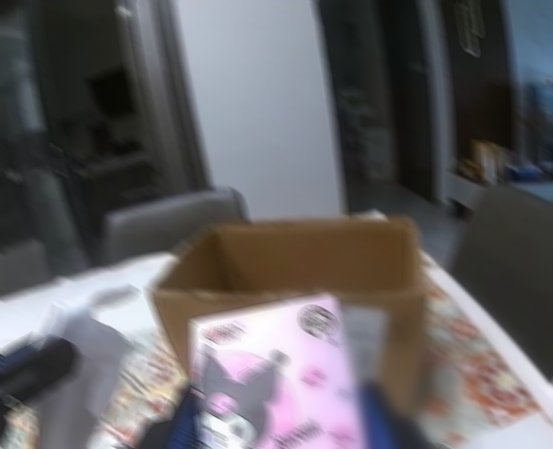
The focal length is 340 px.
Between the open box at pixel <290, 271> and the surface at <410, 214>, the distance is 2.54m.
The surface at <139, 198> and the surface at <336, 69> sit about 2.62m from each other.
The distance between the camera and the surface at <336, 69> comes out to 3.73m.
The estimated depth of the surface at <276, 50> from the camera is 1.35m.
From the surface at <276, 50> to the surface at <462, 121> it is 1.62m.
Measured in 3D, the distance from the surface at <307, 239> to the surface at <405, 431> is 0.31m.
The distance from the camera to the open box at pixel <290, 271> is 0.39m.
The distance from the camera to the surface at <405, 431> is 0.07m.
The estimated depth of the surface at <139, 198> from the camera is 3.36m.
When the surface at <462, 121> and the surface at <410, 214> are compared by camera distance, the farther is the surface at <410, 214>.
